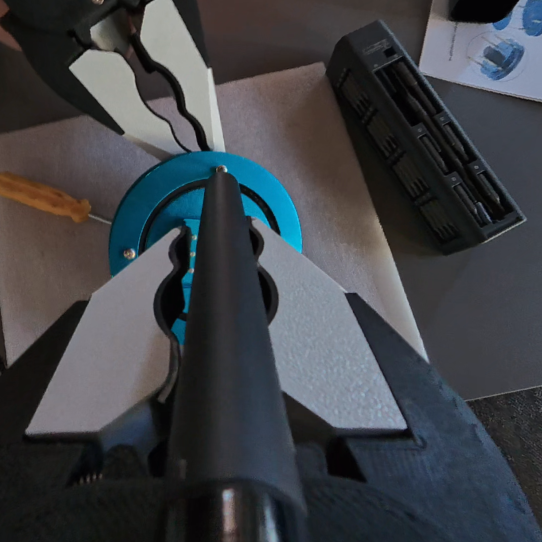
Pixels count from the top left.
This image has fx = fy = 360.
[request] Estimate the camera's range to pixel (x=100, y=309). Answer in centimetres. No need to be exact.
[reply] 9 centimetres or so.
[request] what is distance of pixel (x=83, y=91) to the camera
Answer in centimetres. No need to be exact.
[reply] Looks like 17 centimetres.
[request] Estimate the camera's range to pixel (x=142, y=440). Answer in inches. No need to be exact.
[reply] Maybe 3 inches.
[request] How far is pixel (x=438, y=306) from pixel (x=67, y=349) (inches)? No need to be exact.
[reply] 10 inches
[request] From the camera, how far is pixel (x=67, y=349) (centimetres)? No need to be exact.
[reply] Its depth is about 7 centimetres.
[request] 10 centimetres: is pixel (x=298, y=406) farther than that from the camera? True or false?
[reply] False
